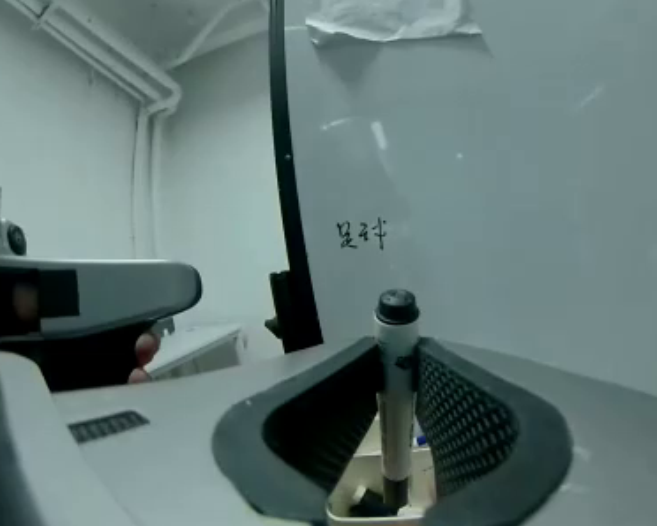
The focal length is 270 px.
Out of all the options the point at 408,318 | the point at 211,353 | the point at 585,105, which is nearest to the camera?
the point at 408,318

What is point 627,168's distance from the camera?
0.169 metres

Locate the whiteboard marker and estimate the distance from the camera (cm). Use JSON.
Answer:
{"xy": [394, 376], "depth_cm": 10.4}

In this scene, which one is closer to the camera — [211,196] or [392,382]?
[392,382]

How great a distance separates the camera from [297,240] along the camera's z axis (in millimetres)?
266

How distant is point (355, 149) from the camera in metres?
0.247

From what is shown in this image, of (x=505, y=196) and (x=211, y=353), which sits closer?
(x=505, y=196)

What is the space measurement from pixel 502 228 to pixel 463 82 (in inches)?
6.40

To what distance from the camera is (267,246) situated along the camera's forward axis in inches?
84.45

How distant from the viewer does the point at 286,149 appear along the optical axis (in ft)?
0.862

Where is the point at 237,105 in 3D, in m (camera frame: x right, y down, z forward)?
(-0.879, -1.363, 2.156)

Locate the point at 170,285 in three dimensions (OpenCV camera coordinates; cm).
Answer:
(-8.0, 1.3, 13.4)

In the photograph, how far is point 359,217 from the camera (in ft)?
0.826

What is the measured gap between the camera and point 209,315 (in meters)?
2.311

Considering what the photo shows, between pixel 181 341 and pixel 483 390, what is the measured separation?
2309 mm

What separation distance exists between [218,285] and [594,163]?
7.972ft

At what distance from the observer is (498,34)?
0.191 m

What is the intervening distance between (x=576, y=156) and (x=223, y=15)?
2.902 metres

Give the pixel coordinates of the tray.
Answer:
(357, 516)
